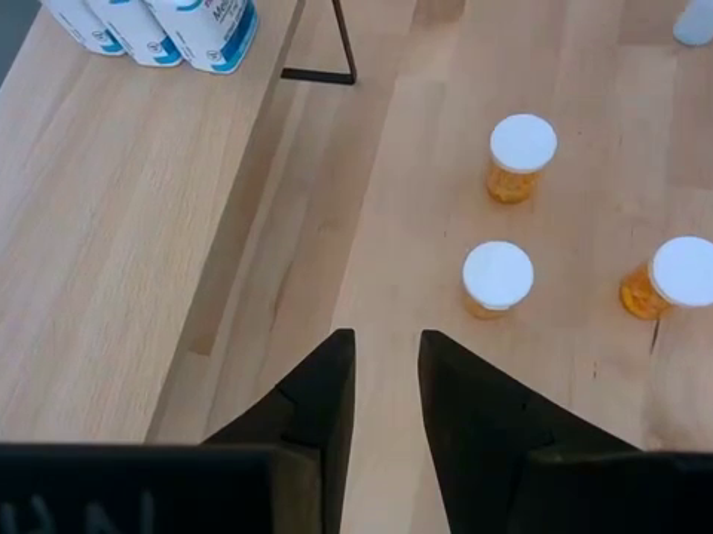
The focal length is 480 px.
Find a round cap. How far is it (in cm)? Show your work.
Pixel: (691, 267)
Edges: (692, 236), (692, 306)
Span in the image = 306 - 236 = 70 px
Actual span ≈ 4.5 cm
Distance from the camera = focal length * actual span / span in the image = 480 * 4.5 / 70 = 30.9 cm
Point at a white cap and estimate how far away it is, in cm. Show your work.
Pixel: (496, 269)
Edges: (464, 275), (532, 275)
Span in the image = 532 - 464 = 68 px
Actual span ≈ 4.4 cm
Distance from the camera = focal length * actual span / span in the image = 480 * 4.4 / 68 = 31.1 cm
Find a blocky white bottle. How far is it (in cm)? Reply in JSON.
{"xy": [143, 42], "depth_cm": 28.6}
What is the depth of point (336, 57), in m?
0.470
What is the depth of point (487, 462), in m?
0.067
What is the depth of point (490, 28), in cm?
44.9
